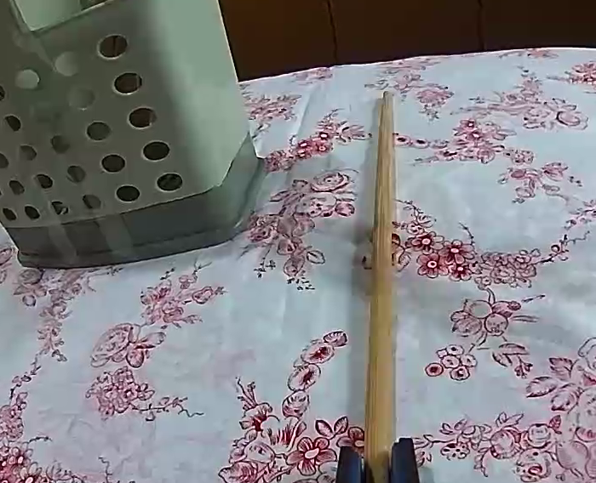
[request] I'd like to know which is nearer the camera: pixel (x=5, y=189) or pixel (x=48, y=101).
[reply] pixel (x=48, y=101)
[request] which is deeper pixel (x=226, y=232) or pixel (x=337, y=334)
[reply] pixel (x=226, y=232)
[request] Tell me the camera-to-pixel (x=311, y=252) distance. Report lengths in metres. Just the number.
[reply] 0.19
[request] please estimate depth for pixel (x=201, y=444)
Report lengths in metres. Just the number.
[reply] 0.14
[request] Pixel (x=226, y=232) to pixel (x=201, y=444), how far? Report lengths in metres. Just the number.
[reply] 0.09
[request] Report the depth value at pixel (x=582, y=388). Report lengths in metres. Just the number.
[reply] 0.12
